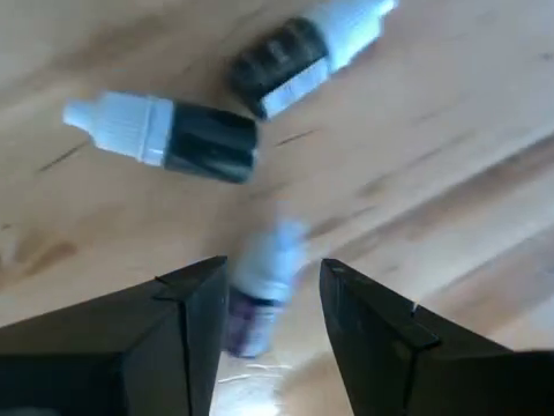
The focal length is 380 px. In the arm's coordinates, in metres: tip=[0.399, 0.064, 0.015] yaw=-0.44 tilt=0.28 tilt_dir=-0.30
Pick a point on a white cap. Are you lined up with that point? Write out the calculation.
White cap: pixel (260, 294)
Going straight down, the gripper lands at: (259, 249)
Gap right in the image: about -0.002 m
Gap up in the image: about -0.012 m
Image right, in the arm's axes = (cos(yaw), sin(yaw)) = (cos(-0.44), sin(-0.44)) = (0.905, -0.426)
Image up, in the arm's axes = (-sin(yaw), cos(yaw)) = (0.426, 0.905)
Move = gap right * image right + gap up * image up = -0.002 * (0.905, -0.426) + (-0.012) * (0.426, 0.905) = (-0.007, -0.010) m
Goal = tip + move = (0.399, 0.064) + (-0.007, -0.010) = (0.392, 0.054) m
Length of the move = sqrt((-0.007)^2 + (-0.010)^2) = 0.012 m
Lined up (within 0.02 m)? 0.012 < 0.02, so yes
